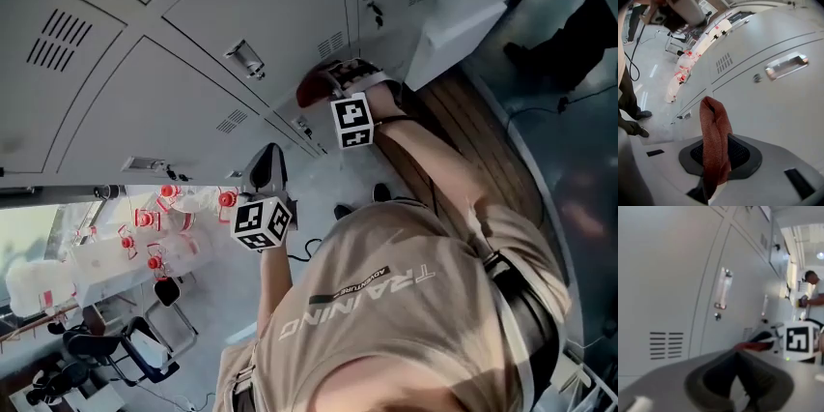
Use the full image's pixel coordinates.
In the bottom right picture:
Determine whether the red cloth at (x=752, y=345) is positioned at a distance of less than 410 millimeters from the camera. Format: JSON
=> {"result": true}
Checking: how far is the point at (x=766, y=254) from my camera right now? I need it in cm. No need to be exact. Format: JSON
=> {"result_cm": 37}
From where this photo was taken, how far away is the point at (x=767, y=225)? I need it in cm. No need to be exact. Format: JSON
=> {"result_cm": 34}
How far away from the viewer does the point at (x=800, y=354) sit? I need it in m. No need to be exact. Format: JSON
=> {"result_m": 0.12}
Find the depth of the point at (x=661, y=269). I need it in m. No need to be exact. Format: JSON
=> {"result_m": 0.14}
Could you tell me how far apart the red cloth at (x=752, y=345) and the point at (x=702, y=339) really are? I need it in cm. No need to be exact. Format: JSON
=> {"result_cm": 14}
